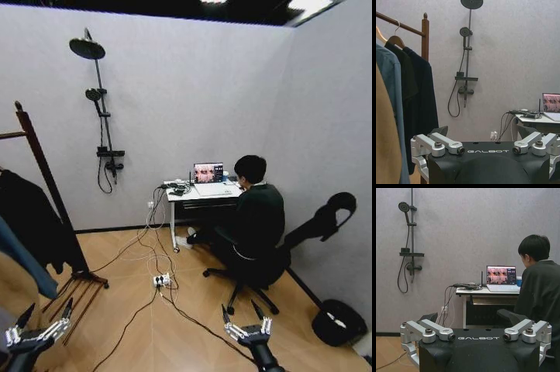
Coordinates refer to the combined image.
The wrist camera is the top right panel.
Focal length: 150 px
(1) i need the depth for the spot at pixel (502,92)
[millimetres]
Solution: 1936 mm.
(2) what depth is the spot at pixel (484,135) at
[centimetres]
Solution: 199.1 cm.
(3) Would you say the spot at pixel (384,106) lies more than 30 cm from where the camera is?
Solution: Yes.
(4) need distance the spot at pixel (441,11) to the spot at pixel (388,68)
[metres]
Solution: 1.546 m.
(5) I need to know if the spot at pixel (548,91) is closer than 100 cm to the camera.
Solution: No.
